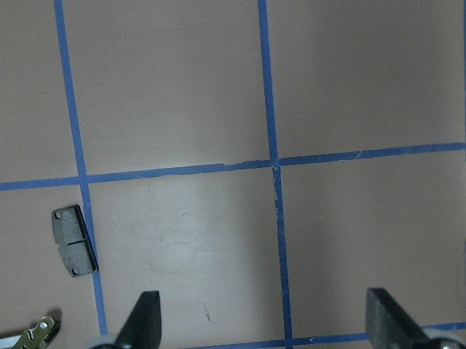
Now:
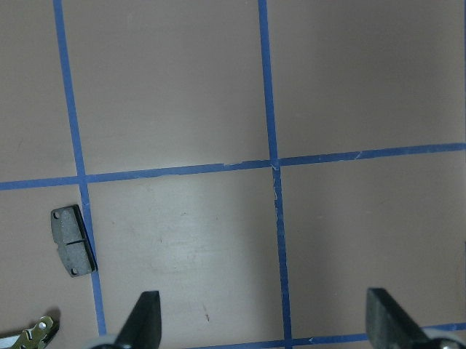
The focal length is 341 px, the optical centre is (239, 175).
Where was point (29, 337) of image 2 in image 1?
[30, 337]
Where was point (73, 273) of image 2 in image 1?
[74, 273]
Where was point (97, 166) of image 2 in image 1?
[97, 167]
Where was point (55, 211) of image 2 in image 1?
[56, 212]
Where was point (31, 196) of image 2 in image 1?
[32, 197]
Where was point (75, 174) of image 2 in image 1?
[76, 175]
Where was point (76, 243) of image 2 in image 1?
[77, 244]
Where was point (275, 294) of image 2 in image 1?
[276, 293]
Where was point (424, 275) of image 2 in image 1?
[425, 275]
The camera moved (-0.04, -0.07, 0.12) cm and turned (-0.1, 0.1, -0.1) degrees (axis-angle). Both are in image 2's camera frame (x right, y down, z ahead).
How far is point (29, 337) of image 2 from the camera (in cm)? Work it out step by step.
In image 1: (30, 337)
Lens distortion: small
Without the rotation = (30, 337) rotated by (0.1, -0.1, 0.1) degrees = (29, 336)
Shift in y = 336 - 337 = -1 px, too small to triangulate
Depth: about 42.9 cm
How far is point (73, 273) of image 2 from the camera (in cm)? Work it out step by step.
In image 1: (74, 273)
Lens distortion: small
Without the rotation = (74, 273) rotated by (0.1, -0.1, 0.1) degrees = (73, 272)
Shift in y = 272 - 273 = -1 px, too small to triangulate
Depth: about 44.3 cm
